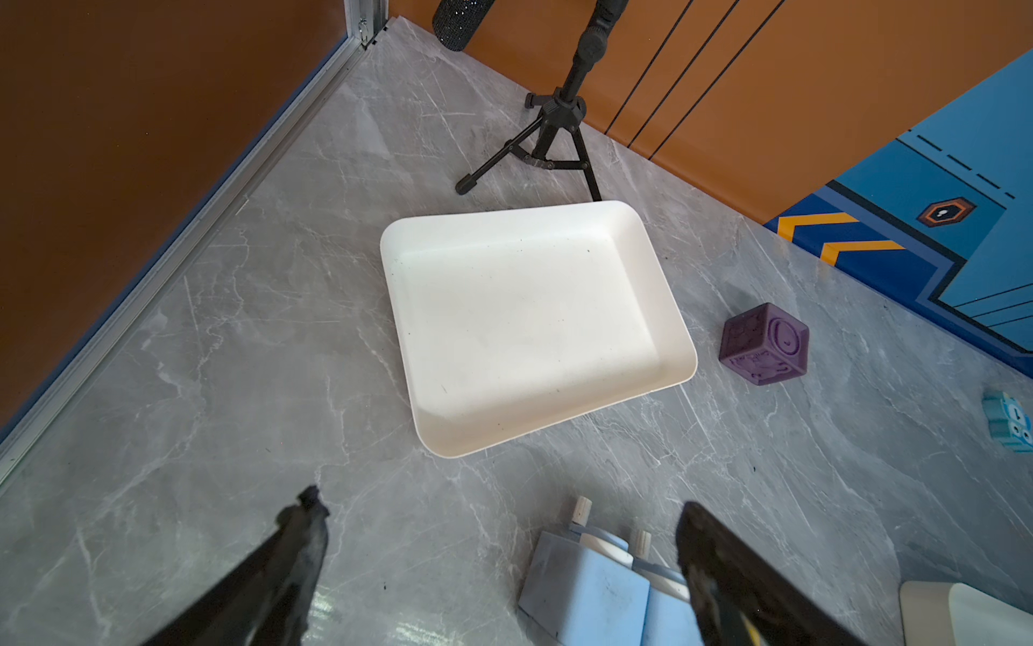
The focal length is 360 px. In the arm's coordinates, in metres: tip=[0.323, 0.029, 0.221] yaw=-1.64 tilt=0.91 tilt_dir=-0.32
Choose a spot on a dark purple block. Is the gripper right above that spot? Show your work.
Dark purple block: at (765, 337)
Spot straight below the gripper: (425, 497)
Gap right in the picture ≈ 0.324 m
Gap up in the picture ≈ 0.136 m
Picture right, in the arm's axes = (cos(yaw), sin(yaw)) = (cos(-1.64), sin(-1.64)) = (-0.069, -0.998)
Picture up, in the arm's axes = (-sin(yaw), cos(yaw)) = (0.998, -0.069)
Move = gap right × picture right + gap up × picture up = 0.324 × (-0.069, -0.998) + 0.136 × (0.998, -0.069) = (0.113, -0.333) m
Target = tip + move = (0.323, 0.029) + (0.113, -0.333) = (0.436, -0.304) m
Length of the move = √(0.113² + (-0.333)²) = 0.352 m
Lined up (within 0.02 m)? 0.352 ≥ 0.02, so no
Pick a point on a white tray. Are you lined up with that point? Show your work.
White tray: at (539, 324)
Spot straight below the gripper: (425, 497)
Gap right in the picture ≈ 0.098 m
Gap up in the picture ≈ 0.144 m
Picture right, in the arm's axes = (cos(yaw), sin(yaw)) = (cos(-1.64), sin(-1.64)) = (-0.069, -0.998)
Picture up, in the arm's axes = (-sin(yaw), cos(yaw)) = (0.998, -0.069)
Move = gap right × picture right + gap up × picture up = 0.098 × (-0.069, -0.998) + 0.144 × (0.998, -0.069) = (0.137, -0.108) m
Target = tip + move = (0.323, 0.029) + (0.137, -0.108) = (0.460, -0.079) m
Length of the move = √(0.137² + (-0.108)²) = 0.174 m
Lined up (within 0.02 m)? 0.174 ≥ 0.02, so no
